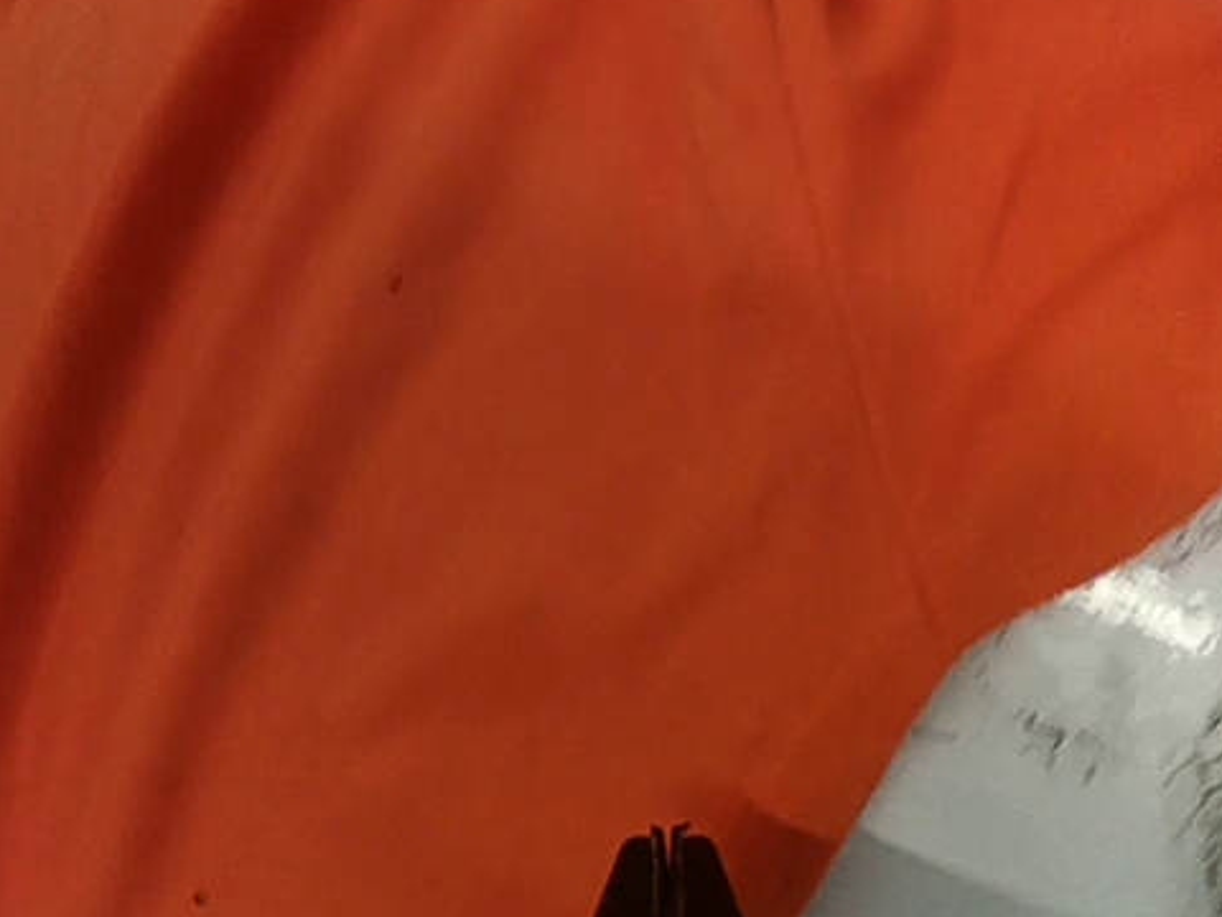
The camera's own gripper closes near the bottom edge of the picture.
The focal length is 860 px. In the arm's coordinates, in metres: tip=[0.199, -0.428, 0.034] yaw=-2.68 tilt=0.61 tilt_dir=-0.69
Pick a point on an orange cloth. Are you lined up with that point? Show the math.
Orange cloth: pixel (497, 296)
Where the gripper would land if lowered straight down: (710, 822)
Gap right in the picture: about -0.031 m
Gap up in the picture: about 0.077 m
Picture right, in the arm's axes = (cos(yaw), sin(yaw)) = (cos(-2.68), sin(-2.68)) = (-0.895, -0.445)
Picture up, in the arm's axes = (-sin(yaw), cos(yaw)) = (0.445, -0.895)
Move = gap right * picture right + gap up * picture up = -0.031 * (-0.895, -0.445) + 0.077 * (0.445, -0.895) = (0.062, -0.055) m
New position = tip + move = (0.199, -0.428) + (0.062, -0.055) = (0.261, -0.483) m
Length of the move = sqrt(0.062^2 + (-0.055)^2) = 0.083 m
Lined up (within 0.02 m)? 0.083 >= 0.02, so no
